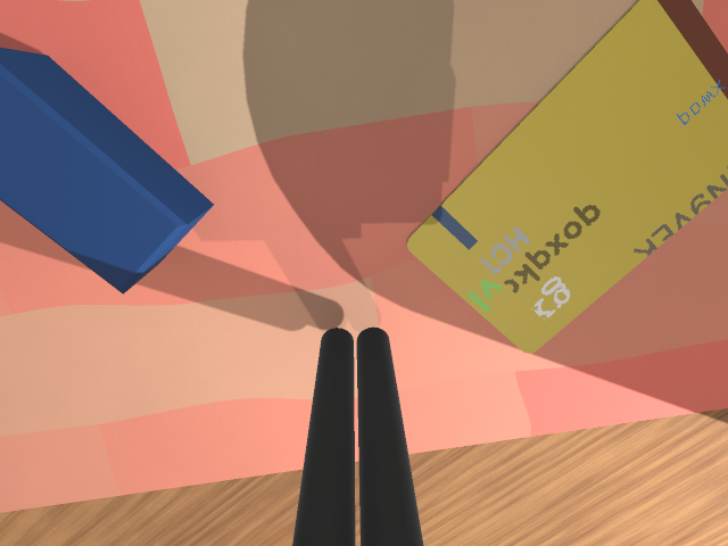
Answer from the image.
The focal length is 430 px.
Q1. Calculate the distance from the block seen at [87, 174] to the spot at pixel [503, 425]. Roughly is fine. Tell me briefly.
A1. Somewhere around 0.14 m.

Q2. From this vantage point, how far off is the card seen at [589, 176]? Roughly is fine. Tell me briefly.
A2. Close to 0.11 m.

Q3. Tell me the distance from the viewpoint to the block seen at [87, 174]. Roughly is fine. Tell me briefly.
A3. Roughly 0.09 m.

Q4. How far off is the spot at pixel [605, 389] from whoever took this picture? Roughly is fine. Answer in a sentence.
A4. I'd estimate 0.14 m.

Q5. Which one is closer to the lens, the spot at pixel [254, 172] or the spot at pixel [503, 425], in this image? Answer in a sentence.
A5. I'd say the spot at pixel [254, 172].

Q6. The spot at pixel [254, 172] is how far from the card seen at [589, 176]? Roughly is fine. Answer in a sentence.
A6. The distance is about 0.09 m.

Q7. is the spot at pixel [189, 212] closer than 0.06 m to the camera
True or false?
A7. false

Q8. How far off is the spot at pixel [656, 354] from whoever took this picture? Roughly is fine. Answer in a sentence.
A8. The spot at pixel [656, 354] sits about 0.13 m away.

